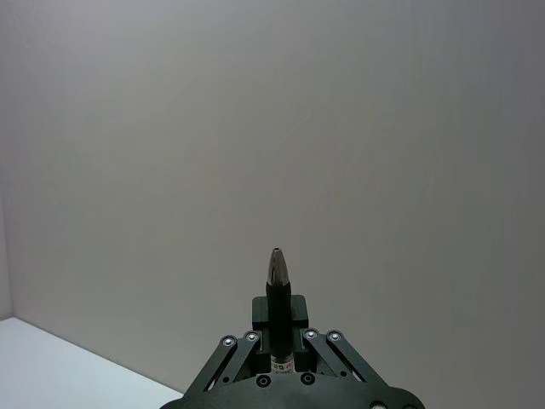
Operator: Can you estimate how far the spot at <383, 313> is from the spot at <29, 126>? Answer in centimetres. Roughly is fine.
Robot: Around 71 centimetres
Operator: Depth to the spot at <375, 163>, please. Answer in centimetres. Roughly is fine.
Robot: Around 33 centimetres
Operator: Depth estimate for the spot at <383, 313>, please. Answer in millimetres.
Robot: Around 338 millimetres
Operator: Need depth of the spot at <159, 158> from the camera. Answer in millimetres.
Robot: Around 475 millimetres
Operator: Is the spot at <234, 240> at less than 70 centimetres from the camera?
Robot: Yes
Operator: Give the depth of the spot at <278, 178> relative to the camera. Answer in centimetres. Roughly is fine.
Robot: Around 38 centimetres
